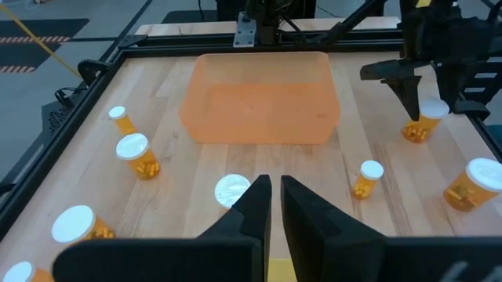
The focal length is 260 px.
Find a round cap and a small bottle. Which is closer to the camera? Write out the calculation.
Round cap: pixel (232, 185), depth ~ 30.9 cm
Small bottle: pixel (135, 153), depth ~ 35.3 cm
Comparison: 30.9 < 35.3
Answer: round cap
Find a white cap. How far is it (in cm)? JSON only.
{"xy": [74, 223], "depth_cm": 28.9}
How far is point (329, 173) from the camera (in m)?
0.388
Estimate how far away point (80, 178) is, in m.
0.410
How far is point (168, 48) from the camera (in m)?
0.620
